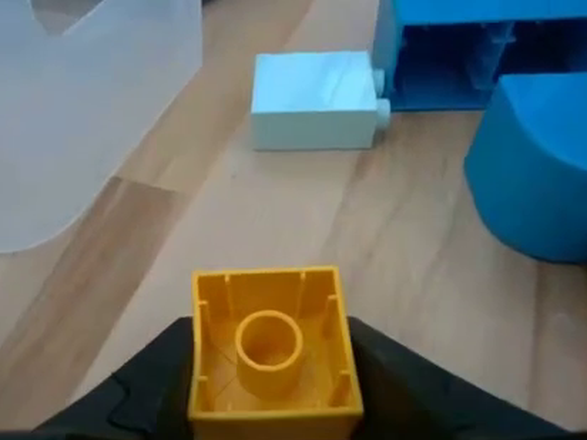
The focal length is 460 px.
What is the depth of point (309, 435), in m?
0.093
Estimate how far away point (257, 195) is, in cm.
14.5
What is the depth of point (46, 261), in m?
0.138
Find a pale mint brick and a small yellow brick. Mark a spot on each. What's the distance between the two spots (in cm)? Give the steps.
Pale mint brick: at (311, 98), depth ≈ 14.5 cm
Small yellow brick: at (277, 349), depth ≈ 10.1 cm
Gap in the image plane ≈ 7.2 cm
Depth gap = 14.5 - 10.1 = 4.4 cm
Total distance = √(gap in the image plane² + depth gap²) = √(7.2² + 4.4²) = 8.4 cm
